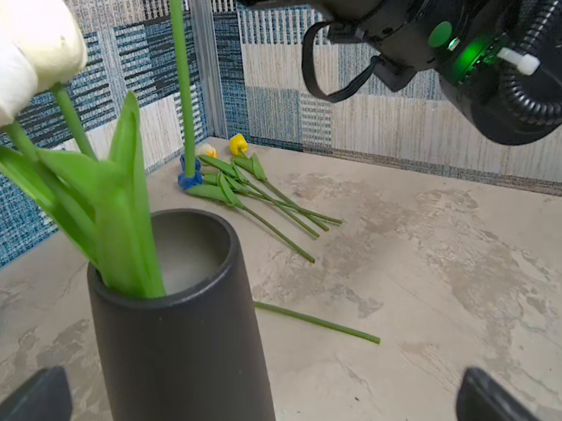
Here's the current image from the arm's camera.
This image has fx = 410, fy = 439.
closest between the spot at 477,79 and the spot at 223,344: The spot at 223,344.
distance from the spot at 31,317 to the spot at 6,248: 18 cm.
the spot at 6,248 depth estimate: 59 cm.
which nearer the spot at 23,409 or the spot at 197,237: The spot at 23,409.
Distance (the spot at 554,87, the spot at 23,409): 27 cm.
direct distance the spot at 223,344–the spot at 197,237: 6 cm.
